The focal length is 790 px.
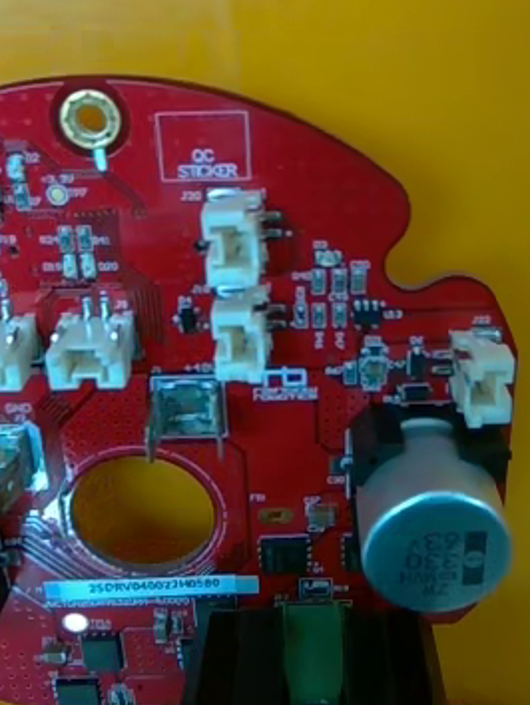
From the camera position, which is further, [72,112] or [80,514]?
[80,514]

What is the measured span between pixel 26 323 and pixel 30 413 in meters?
0.012

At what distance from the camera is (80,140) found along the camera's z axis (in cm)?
8.3

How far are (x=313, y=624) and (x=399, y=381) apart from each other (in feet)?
0.110

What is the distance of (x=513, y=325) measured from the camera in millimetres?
103

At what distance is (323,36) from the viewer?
0.089 m

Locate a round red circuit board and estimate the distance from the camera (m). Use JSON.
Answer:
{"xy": [238, 435], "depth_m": 0.097}

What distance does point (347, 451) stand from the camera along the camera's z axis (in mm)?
98

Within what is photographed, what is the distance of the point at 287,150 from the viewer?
0.083m

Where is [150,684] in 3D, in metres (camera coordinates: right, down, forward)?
(-0.016, 0.045, 0.114)

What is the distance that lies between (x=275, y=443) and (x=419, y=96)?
1.79 inches

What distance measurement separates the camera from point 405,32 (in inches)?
3.46

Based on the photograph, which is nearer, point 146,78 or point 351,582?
point 146,78

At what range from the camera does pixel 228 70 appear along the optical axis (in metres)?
0.091

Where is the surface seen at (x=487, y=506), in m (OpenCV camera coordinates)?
(0.023, 0.016, 0.082)

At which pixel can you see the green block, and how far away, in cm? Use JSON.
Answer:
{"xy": [311, 670], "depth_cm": 10.2}

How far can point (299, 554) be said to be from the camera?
10.4cm

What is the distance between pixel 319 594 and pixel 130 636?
2.6cm

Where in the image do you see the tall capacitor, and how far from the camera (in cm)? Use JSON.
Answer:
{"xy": [435, 536], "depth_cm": 8.4}
